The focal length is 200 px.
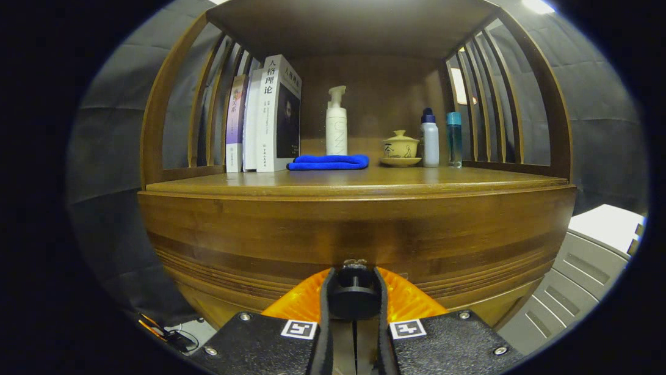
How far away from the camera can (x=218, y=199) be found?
0.491 ft

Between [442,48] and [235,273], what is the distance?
67.4 cm

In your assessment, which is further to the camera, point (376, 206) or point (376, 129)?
point (376, 129)

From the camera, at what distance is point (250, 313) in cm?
7.1

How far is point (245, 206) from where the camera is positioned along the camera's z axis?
0.147 meters

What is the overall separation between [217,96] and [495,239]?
0.490 meters

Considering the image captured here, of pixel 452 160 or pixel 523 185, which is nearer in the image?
pixel 523 185

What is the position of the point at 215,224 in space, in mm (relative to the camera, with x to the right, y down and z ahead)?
(-106, 37, 154)

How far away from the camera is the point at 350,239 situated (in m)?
0.142

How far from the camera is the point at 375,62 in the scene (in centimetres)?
45.1

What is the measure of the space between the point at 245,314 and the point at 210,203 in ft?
0.384

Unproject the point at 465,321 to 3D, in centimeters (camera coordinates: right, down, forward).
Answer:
(5.4, 6.6, 5.1)

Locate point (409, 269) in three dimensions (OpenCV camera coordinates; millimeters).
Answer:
(60, 76, 140)

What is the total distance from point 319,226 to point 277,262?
0.055m

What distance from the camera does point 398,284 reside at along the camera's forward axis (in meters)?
0.108

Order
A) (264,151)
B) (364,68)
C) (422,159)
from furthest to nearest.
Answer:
(364,68), (422,159), (264,151)

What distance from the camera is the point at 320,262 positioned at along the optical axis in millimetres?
147

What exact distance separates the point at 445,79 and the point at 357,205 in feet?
1.847

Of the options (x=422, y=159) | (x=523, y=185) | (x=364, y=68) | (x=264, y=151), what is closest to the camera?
(x=523, y=185)

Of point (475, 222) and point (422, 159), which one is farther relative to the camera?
point (422, 159)

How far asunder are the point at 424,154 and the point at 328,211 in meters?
0.321

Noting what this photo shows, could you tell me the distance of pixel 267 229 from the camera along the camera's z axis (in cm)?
14.8

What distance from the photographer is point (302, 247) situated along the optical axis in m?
0.147
